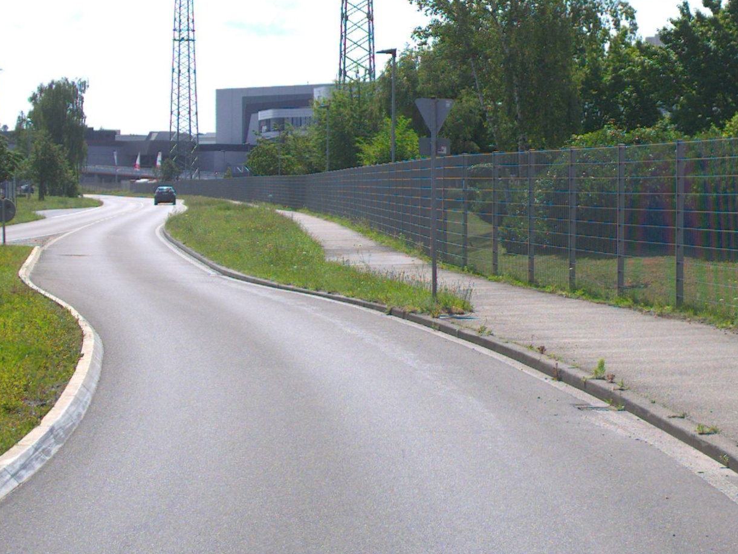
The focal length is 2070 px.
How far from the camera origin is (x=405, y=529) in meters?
9.97

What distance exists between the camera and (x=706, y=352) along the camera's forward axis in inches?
768

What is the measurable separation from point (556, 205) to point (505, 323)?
7.50 meters

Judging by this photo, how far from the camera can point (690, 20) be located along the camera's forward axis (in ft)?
221

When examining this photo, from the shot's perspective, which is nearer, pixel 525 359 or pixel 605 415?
pixel 605 415

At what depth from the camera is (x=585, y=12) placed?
158 ft

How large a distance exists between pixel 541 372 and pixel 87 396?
17.1 ft

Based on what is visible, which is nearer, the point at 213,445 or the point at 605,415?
the point at 213,445

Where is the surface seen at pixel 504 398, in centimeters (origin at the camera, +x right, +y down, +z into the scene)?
(109, 97, 1673)

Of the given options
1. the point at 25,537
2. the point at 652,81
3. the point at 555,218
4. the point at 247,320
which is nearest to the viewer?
the point at 25,537

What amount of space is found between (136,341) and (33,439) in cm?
938

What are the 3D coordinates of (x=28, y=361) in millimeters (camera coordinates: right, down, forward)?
(-2836, 698, 17349)

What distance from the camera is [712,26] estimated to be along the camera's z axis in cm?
6514

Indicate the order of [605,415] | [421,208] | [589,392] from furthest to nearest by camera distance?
[421,208] > [589,392] > [605,415]

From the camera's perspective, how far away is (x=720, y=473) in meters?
12.1

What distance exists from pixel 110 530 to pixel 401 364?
977 centimetres

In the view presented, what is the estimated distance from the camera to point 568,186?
30.8m

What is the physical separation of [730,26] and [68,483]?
182 feet

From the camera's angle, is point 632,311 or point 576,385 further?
point 632,311

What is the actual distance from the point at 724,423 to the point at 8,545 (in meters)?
6.19

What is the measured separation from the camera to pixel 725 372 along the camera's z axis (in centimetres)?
1756

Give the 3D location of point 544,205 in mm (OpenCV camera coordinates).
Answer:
(2725, -1099, 32164)

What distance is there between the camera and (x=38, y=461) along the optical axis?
38.1ft
